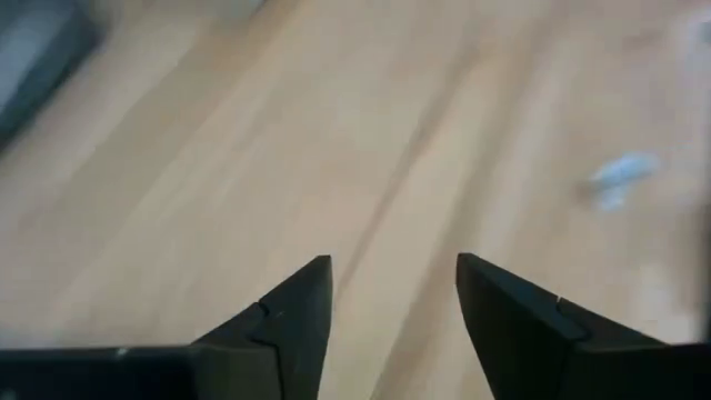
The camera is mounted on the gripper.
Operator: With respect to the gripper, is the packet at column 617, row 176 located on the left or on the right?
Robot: right
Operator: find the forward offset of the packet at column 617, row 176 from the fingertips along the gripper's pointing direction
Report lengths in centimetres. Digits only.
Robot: 16.7
